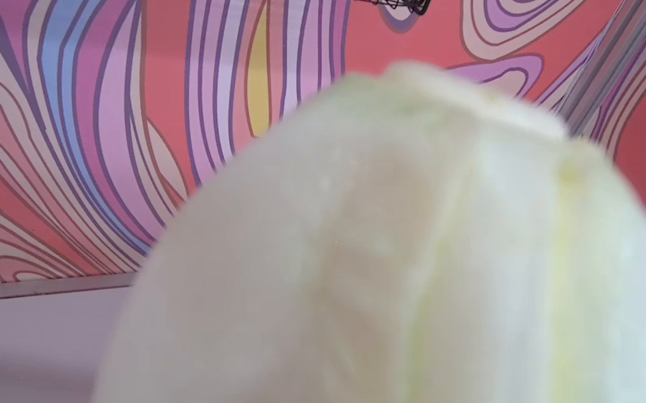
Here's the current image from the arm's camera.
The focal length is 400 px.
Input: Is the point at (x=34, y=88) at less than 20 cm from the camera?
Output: Nope
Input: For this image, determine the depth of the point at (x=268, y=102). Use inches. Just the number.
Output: 18.3
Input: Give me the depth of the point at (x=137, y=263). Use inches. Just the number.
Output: 20.6
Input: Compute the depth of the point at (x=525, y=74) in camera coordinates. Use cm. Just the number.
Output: 55.9
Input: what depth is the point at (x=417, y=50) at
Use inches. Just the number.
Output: 19.2
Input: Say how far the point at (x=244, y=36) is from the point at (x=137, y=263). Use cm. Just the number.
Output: 30.6
